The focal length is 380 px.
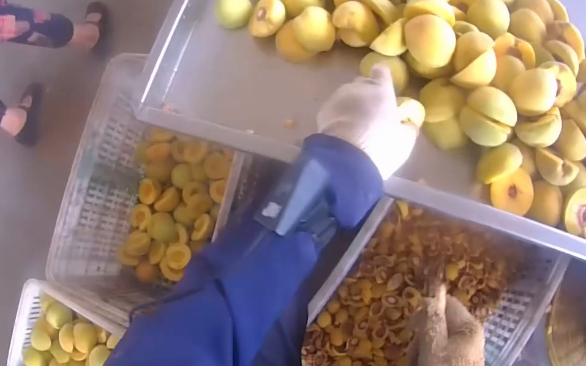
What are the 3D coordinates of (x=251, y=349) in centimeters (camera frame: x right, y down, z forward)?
(-3.3, 15.3, 32.1)

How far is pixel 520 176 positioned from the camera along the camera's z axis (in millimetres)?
418

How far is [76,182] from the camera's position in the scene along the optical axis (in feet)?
2.273

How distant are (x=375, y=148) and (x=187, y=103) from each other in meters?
0.297

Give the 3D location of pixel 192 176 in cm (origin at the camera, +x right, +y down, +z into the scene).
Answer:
(-24.1, -1.5, 88.6)

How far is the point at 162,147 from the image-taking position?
88.6 cm

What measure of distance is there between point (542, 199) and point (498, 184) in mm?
71

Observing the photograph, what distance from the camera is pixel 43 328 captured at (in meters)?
0.641

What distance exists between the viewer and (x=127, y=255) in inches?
33.63

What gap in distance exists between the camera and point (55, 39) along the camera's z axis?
2.811ft

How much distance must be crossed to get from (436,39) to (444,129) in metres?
0.109

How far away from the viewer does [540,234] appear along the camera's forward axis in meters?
0.388

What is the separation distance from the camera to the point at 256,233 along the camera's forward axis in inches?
12.66

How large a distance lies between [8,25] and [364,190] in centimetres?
90.3

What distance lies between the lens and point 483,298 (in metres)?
0.686

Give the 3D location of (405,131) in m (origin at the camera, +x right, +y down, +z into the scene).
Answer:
(0.128, -0.056, 0.411)
